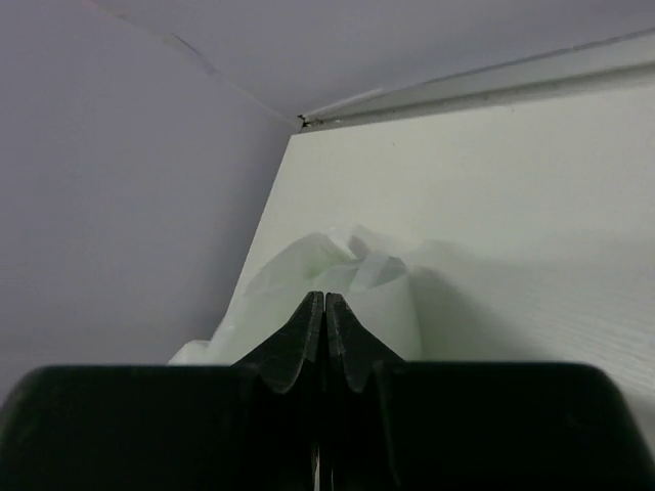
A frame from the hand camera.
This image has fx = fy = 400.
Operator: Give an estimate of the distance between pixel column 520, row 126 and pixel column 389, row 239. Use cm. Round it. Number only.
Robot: 12
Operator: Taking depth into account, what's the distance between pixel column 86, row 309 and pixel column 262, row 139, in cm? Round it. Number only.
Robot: 33
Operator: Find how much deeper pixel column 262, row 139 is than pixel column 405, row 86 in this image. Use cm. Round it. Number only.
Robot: 22
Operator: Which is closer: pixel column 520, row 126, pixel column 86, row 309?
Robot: pixel column 520, row 126
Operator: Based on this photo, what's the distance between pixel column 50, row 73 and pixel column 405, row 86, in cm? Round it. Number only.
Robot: 40
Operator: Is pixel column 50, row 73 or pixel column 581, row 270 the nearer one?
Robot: pixel column 581, row 270
